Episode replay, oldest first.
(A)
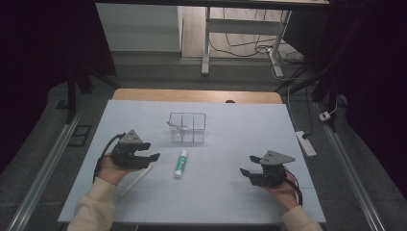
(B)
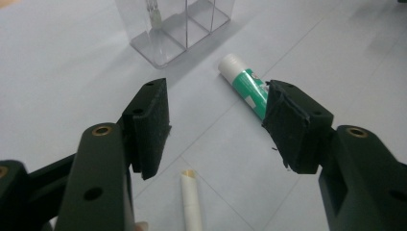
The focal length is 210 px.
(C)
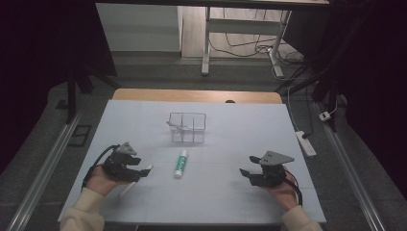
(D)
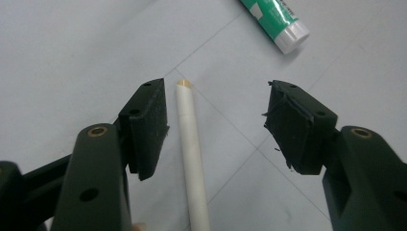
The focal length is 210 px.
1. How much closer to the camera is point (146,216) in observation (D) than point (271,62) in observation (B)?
10.7 centimeters
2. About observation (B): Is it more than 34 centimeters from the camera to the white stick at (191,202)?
no
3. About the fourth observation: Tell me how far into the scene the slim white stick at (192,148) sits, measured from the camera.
15.1 centimeters
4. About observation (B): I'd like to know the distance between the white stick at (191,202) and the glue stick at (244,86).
11.7 centimeters
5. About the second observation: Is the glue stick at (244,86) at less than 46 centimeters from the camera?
yes
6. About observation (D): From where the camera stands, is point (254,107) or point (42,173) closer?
point (42,173)
